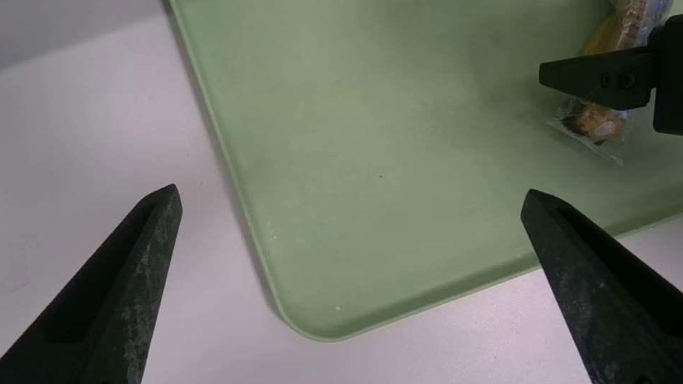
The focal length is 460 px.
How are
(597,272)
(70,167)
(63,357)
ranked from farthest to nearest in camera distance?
(70,167), (597,272), (63,357)

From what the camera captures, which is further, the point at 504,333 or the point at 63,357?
the point at 504,333

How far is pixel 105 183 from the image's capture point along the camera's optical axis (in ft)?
0.908

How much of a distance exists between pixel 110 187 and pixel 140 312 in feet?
0.706

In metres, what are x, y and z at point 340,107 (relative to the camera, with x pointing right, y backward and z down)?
(-0.001, -0.294, -0.053)

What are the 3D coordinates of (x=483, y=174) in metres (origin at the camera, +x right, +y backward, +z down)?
(0.091, -0.303, -0.011)

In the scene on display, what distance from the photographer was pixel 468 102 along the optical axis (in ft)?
0.996

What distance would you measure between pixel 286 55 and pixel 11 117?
0.174 m

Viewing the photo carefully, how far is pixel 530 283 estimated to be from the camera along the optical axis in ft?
1.002

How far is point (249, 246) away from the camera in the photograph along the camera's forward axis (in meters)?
0.286

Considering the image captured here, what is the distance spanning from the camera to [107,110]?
279mm

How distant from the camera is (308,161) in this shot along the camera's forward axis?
0.290 meters

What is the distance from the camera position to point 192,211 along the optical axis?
0.282 metres

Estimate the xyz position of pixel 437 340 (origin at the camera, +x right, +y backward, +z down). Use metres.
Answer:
(0.062, -0.297, 0.096)

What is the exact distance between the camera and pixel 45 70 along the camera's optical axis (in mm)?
275

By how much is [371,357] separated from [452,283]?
0.231 feet

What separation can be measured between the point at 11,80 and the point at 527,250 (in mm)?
343

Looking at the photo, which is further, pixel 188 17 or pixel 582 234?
pixel 188 17

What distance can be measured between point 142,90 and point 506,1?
0.784 feet

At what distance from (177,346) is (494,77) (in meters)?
0.265

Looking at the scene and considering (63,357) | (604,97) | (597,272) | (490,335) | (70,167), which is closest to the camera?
(63,357)

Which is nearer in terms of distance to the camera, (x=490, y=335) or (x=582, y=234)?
(x=582, y=234)

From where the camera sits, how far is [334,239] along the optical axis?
29.1 centimetres
